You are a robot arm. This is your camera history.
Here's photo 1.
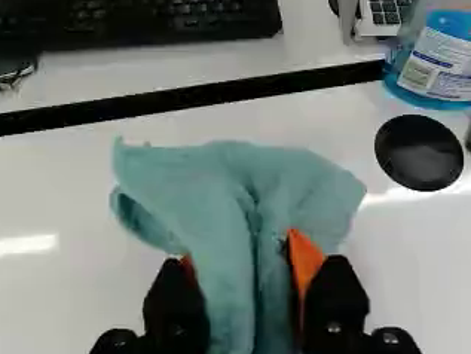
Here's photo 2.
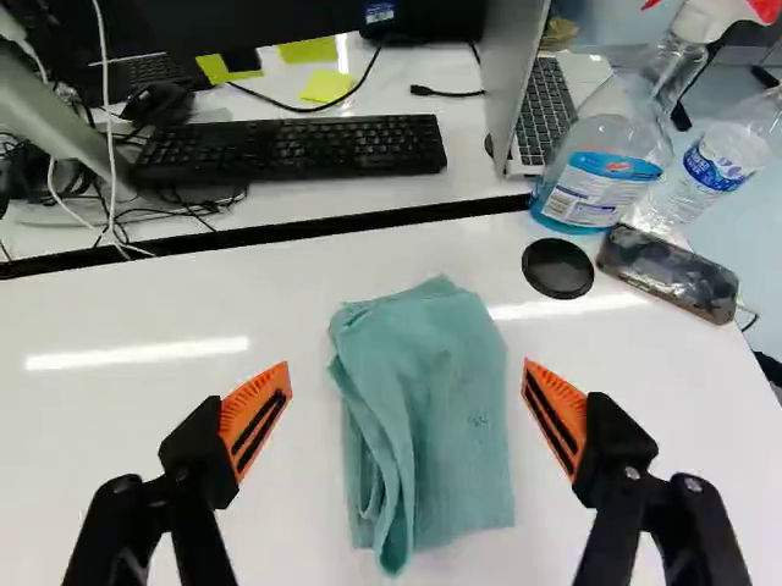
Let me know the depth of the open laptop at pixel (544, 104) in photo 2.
approx. 46.8cm

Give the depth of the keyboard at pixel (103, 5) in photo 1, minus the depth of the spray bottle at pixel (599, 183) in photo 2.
10.2cm

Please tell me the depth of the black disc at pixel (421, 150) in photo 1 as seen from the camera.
approx. 36.9cm

